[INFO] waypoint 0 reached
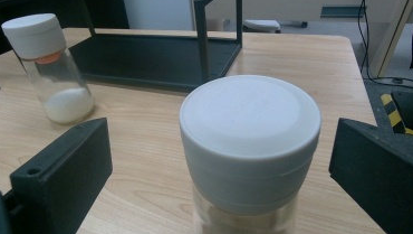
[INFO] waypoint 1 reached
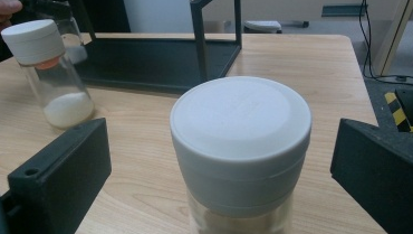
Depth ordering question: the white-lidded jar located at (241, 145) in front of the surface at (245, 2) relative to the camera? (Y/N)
Y
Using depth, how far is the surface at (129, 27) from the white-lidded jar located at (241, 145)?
About 1.921 meters, straight-line.
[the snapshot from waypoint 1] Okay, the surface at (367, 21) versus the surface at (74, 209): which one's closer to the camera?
The surface at (74, 209) is the nearer one.
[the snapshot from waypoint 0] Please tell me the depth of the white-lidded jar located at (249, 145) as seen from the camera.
The depth is 0.089 meters.
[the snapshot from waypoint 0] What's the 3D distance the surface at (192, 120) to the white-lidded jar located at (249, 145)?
That's roughly 0.027 meters.
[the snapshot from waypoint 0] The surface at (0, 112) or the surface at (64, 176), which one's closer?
The surface at (64, 176).
